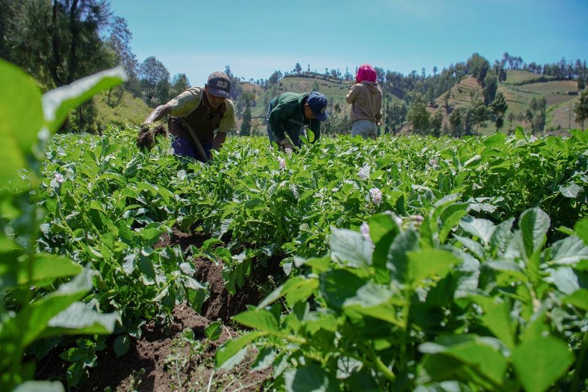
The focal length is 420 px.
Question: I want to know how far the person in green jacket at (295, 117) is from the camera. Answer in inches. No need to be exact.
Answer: 188 inches.

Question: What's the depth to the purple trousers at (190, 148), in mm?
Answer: 4268 millimeters.

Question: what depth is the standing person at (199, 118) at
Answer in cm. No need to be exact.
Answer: 438 centimeters.

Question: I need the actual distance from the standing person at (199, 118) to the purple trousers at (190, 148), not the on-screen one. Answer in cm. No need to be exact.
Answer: 35 centimeters.

